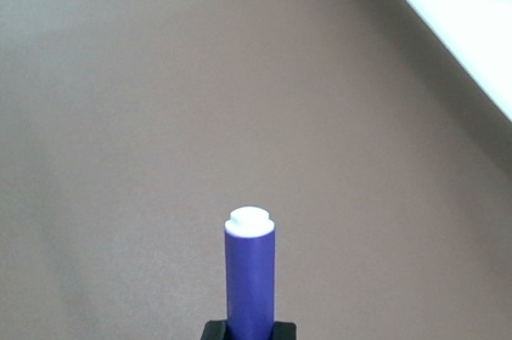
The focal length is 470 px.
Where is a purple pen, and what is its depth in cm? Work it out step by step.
Location: (248, 226)
Edge pixels: (230, 333), (271, 333)
Apparent size = 271 − 230 = 41 px
Actual size ≈ 1.3 cm
Depth = focal length × actual size ÷ apparent size = 470 × 1.3 ÷ 41 = 14.9 cm
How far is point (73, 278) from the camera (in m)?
0.314
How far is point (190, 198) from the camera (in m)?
0.360
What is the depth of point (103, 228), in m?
0.334
